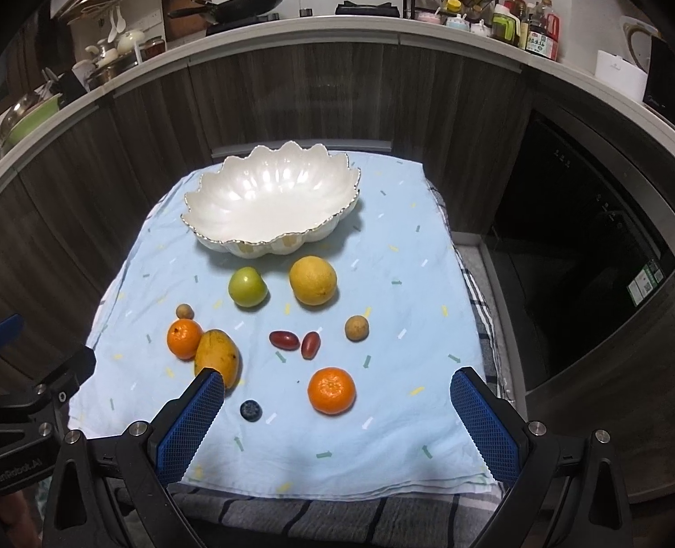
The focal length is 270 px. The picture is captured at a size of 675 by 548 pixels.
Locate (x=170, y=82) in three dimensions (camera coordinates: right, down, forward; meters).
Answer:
(-0.507, -0.598, 0.574)

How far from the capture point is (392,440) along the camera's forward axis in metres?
0.224

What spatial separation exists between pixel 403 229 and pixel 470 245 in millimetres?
764

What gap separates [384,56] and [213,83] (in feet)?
1.591

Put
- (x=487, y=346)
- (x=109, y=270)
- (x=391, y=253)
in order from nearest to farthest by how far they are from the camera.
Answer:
(x=487, y=346) → (x=391, y=253) → (x=109, y=270)

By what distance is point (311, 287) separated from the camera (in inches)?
11.86

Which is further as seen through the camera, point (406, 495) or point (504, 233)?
point (504, 233)

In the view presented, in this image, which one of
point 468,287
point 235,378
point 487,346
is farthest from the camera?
point 468,287

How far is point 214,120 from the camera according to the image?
2.299 ft

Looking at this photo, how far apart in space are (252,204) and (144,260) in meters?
0.218

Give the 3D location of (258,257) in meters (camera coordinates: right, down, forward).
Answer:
(-0.114, -0.024, 0.389)

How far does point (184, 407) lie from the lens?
0.074 metres

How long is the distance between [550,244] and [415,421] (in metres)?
0.615

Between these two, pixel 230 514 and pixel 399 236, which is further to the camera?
pixel 399 236

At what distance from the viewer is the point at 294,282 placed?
310 mm

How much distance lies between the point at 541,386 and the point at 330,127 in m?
0.930

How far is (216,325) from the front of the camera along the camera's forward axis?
316 millimetres

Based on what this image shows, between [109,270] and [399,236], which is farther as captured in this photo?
[109,270]

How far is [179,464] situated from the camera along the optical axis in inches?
2.35

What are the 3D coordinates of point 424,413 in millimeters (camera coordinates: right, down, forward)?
(86, 137, 238)

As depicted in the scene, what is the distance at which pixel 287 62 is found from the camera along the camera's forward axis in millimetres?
570

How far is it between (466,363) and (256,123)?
0.811 metres

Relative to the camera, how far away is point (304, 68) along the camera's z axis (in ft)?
1.914
